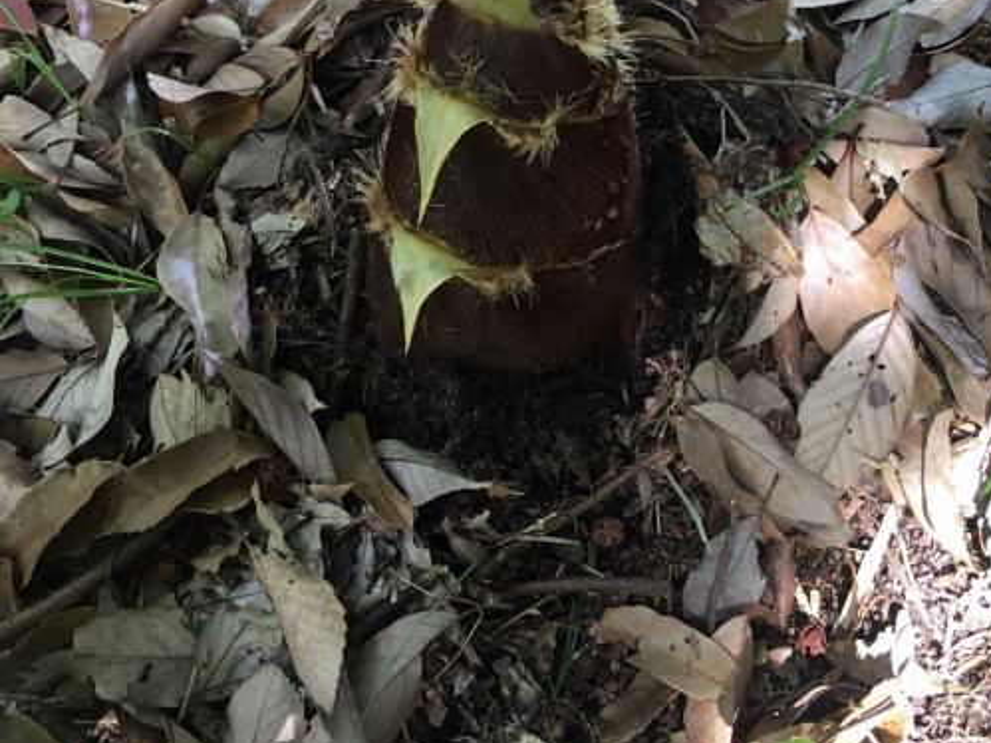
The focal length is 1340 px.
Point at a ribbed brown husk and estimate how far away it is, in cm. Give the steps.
Location: (517, 193)
Endpoints: (517, 368), (537, 2)
Size in pixels = sqrt((537 - 517)^2 + (368 - 2)^2) = 367 px
Actual size: about 13.6 cm
Depth = focal length * actual size / size in pixels = 1340 * 13.6 / 367 = 49.7 cm
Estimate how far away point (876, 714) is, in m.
0.54
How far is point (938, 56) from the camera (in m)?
0.65
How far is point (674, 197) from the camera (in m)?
0.63
